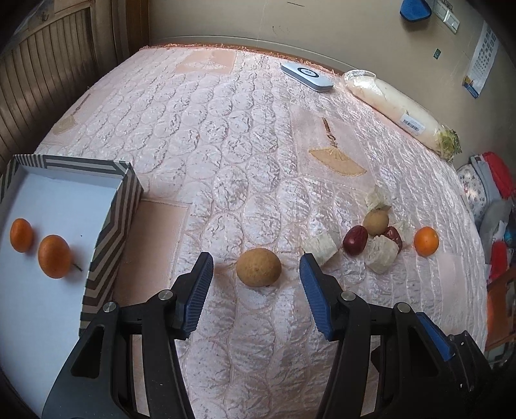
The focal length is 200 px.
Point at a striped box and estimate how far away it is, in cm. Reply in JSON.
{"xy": [110, 232], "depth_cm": 9.9}
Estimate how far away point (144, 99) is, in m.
0.206
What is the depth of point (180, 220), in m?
0.142
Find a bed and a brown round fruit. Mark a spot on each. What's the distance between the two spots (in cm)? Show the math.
Bed: at (226, 145), depth ≈ 18.5 cm
Brown round fruit: at (258, 267), depth ≈ 11.4 cm
Difference in the image plane ≈ 10.2 cm
Depth difference = 18.5 - 11.4 = 7.1 cm
Straight-line distance = √(difference in the image plane² + depth difference²) = √(10.2² + 7.1²) = 12.4 cm
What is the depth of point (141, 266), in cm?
12.0
